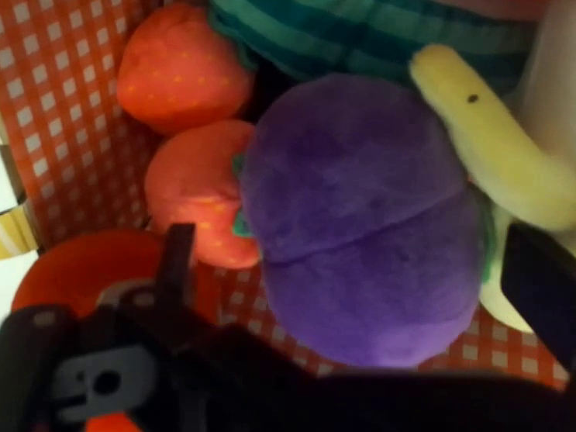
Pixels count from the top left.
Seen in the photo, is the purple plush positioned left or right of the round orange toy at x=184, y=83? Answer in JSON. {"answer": "right"}
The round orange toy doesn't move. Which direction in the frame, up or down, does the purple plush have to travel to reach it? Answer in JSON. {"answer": "up"}
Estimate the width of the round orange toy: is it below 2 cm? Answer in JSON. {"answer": false}
